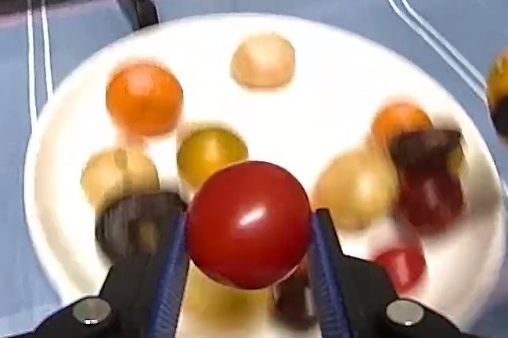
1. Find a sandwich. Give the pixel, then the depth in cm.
This image doesn't seem to have a sandwich in it.
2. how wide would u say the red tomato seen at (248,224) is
3.1 cm
